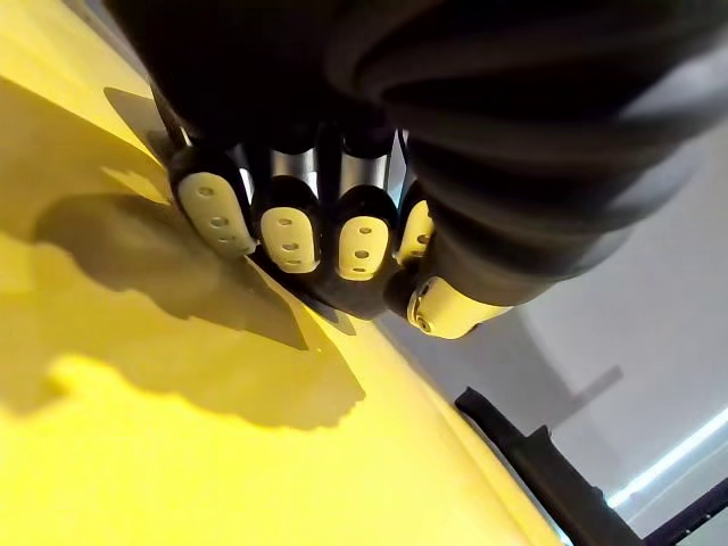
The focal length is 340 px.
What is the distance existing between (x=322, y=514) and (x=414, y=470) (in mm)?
66

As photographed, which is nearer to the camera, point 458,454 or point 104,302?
point 104,302

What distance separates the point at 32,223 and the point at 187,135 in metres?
0.04

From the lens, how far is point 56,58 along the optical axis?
133mm

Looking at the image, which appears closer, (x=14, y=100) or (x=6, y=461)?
(x=6, y=461)

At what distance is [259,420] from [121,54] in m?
0.34

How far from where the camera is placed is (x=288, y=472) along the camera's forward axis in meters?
0.07

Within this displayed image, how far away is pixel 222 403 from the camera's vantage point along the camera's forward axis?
0.07 m

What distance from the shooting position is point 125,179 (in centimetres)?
10.9

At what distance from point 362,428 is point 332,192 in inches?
3.01

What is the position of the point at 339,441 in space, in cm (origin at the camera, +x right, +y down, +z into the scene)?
(-0.9, 4.2, 9.2)

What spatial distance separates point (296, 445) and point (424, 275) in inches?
2.36

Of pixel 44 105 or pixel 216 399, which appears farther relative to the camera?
pixel 44 105

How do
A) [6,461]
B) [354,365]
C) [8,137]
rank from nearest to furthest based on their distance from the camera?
[6,461]
[8,137]
[354,365]

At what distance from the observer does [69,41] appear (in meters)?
0.17

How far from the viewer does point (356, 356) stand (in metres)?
0.17

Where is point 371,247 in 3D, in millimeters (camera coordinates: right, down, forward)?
(0, -12, 108)

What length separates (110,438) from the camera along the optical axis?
4.6cm

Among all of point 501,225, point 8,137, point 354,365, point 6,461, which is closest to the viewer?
point 6,461

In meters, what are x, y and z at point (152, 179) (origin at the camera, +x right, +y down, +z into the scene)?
(-0.075, -0.036, 0.118)

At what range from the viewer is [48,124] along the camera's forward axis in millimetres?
99

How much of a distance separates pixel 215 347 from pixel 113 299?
23 mm

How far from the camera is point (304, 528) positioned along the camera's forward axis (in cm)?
6.0
